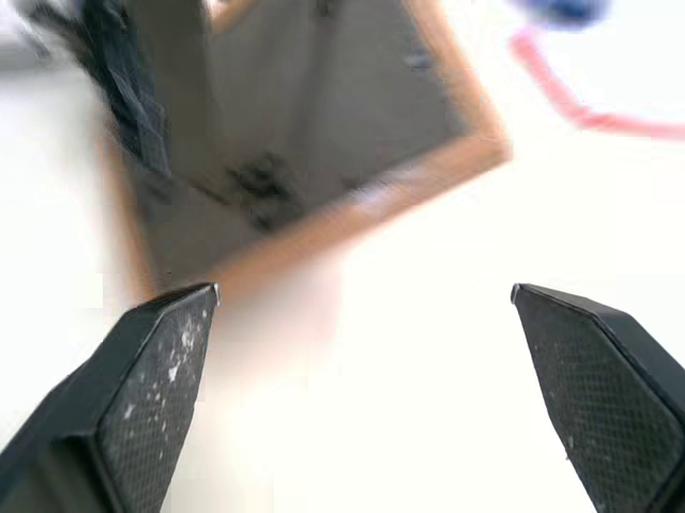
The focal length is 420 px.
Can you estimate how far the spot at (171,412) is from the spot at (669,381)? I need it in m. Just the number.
0.079
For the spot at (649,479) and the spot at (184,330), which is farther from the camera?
spot at (184,330)
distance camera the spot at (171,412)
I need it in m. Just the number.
0.074
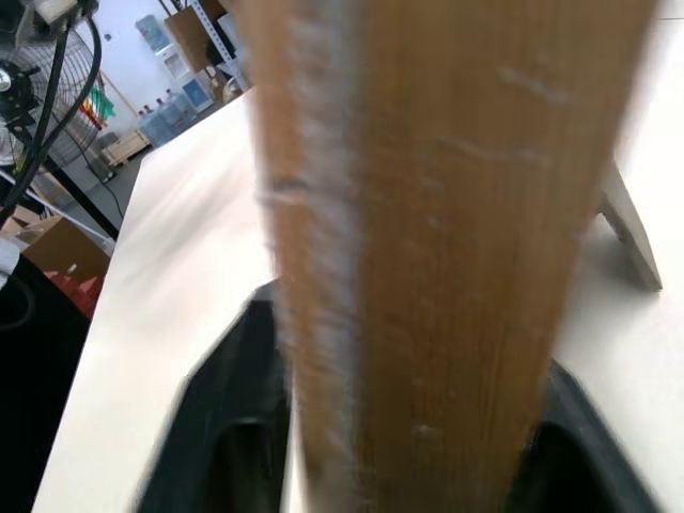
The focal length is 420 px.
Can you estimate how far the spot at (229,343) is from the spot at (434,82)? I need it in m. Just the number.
0.050
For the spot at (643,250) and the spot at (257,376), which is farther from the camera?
spot at (643,250)
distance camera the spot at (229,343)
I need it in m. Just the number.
0.070
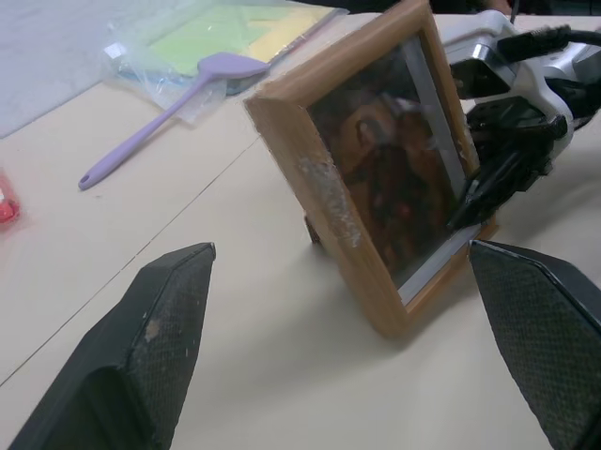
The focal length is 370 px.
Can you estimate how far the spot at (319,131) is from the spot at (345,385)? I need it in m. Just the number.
0.149
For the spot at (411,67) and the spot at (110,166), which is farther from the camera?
spot at (110,166)
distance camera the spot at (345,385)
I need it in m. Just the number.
0.221
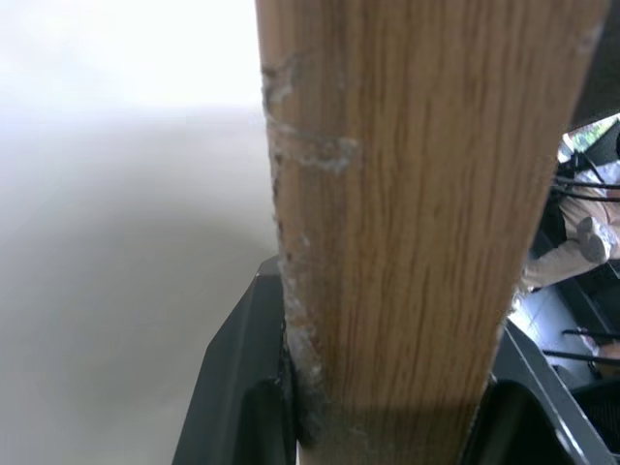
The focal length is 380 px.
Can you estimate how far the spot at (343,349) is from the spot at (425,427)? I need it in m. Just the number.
0.020
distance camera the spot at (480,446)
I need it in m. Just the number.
0.062
